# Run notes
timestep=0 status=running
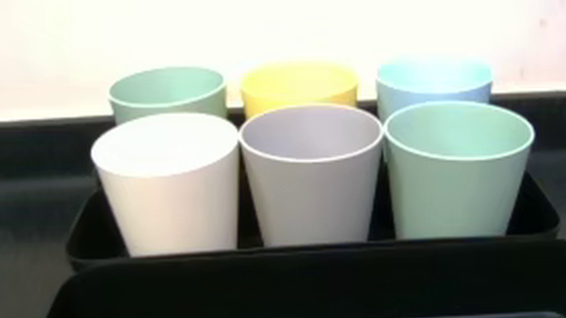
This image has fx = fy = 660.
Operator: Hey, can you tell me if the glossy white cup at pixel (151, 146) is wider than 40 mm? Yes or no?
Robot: Yes.
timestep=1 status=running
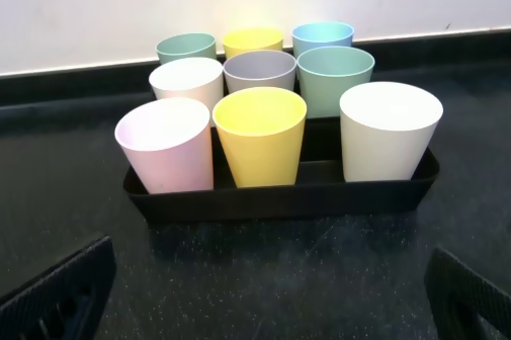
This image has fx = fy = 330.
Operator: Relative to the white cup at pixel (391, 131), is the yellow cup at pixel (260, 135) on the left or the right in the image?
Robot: Left.
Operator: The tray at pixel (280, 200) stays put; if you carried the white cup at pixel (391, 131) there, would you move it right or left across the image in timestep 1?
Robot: Left.
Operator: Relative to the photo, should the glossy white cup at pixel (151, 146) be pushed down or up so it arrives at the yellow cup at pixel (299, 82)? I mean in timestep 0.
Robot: Up.
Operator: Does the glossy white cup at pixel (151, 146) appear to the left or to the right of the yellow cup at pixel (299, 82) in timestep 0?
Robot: Left.
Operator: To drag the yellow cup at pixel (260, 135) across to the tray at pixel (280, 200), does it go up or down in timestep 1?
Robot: Down.
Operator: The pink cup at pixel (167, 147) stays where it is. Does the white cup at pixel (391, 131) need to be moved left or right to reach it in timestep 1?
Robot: Left.
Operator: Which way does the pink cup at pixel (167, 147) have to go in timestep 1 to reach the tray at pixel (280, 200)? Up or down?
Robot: Down.
